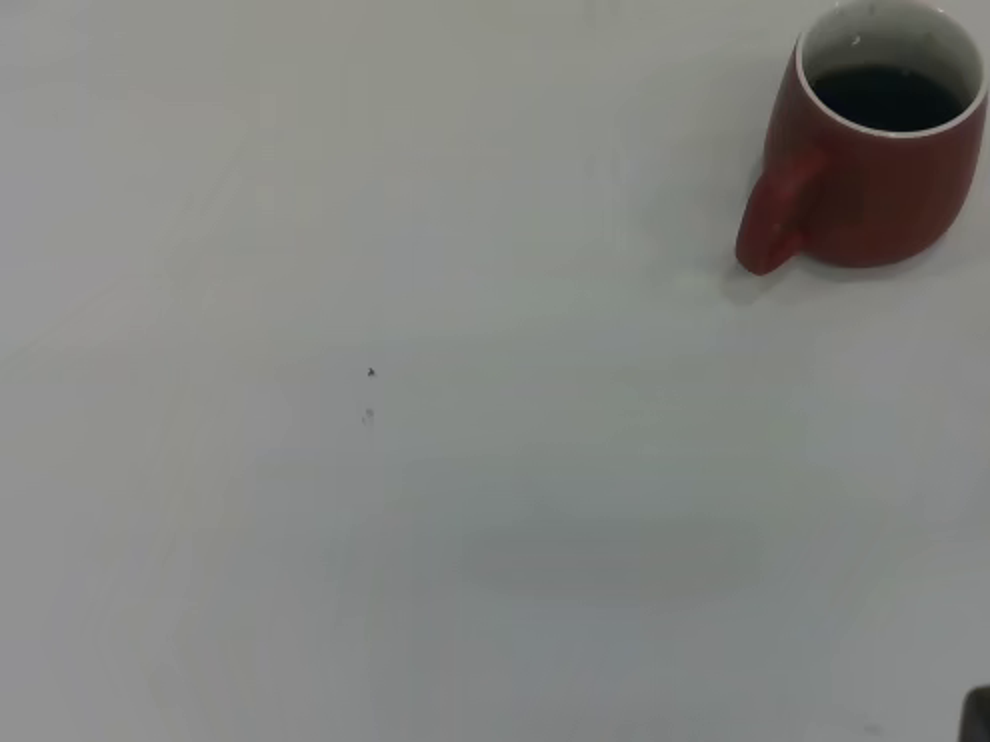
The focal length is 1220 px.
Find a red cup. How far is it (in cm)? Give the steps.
Location: (881, 151)
Edges: (771, 119), (972, 175)
Size in pixels = sqrt((972 - 771)^2 + (175 - 119)^2) = 209 px
Real size: about 9.0 cm
Distance = focal length * real size / size in pixels = 1220 * 9.0 / 209 = 52.5 cm
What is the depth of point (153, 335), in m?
0.56
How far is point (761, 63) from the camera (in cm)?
62.6
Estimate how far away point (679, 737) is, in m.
0.48
